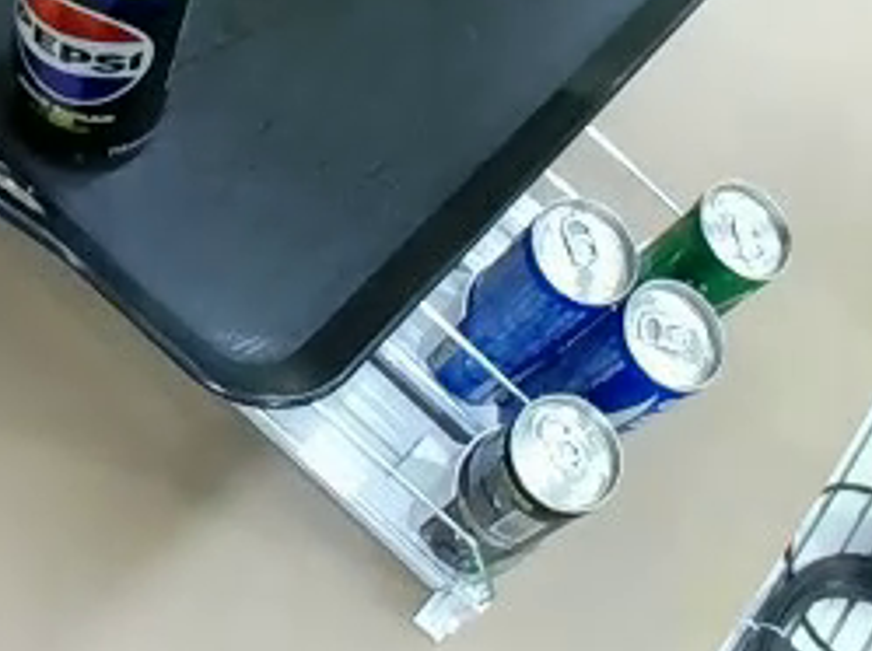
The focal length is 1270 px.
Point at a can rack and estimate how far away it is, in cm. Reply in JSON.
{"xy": [383, 439], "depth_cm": 63.1}
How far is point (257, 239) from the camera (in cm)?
43.3
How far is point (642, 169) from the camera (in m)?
0.743
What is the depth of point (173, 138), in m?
0.437
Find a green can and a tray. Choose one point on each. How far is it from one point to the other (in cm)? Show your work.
Green can: at (726, 246), depth: about 55.9 cm
Tray: at (407, 26), depth: about 47.5 cm
Gap in the image plane: about 17.2 cm
Depth gap = 55.9 - 47.5 = 8.4 cm
Distance = sqrt(gap in the image plane^2 + depth gap^2) = sqrt(17.2^2 + 8.4^2) = 19.1 cm
